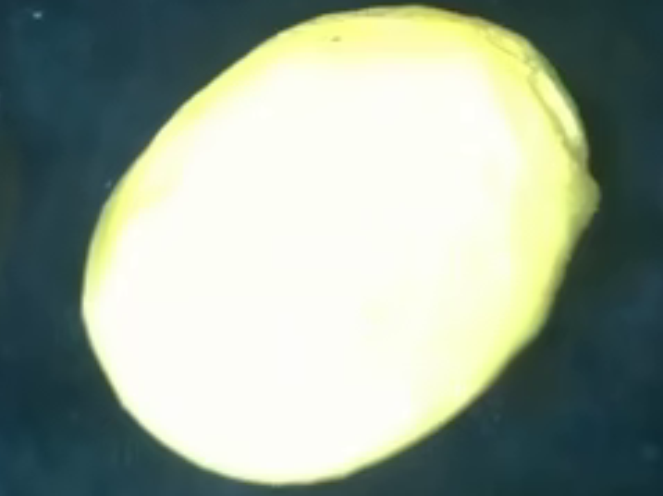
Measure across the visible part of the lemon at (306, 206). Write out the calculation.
Real span ≈ 5.8 cm
Opposite edges: (194, 94), (486, 386)
Span in pixels = √((486 − 194)² + (386 − 94)²) = 413 px
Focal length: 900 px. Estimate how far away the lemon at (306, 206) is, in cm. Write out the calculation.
Distance from the camera = focal length × real span / span in pixels = 900 × 5.8 / 413 = 12.6 cm
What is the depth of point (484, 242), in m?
0.116
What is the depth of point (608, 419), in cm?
17.0
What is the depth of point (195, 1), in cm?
16.0
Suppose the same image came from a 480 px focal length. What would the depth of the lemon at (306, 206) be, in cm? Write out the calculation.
Distance from the camera = focal length × real span / span in pixels = 480 × 5.8 / 413 = 6.7 cm
